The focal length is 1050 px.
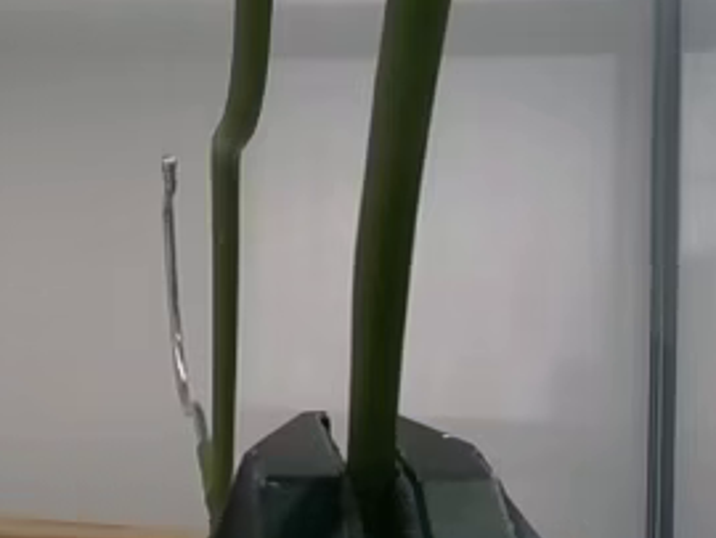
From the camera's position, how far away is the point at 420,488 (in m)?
0.078

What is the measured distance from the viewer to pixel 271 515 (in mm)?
74

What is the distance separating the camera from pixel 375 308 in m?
0.084

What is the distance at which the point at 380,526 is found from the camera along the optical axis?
0.078m

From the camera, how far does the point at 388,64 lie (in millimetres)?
73

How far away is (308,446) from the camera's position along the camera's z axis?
0.084 meters

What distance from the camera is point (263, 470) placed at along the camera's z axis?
0.080m
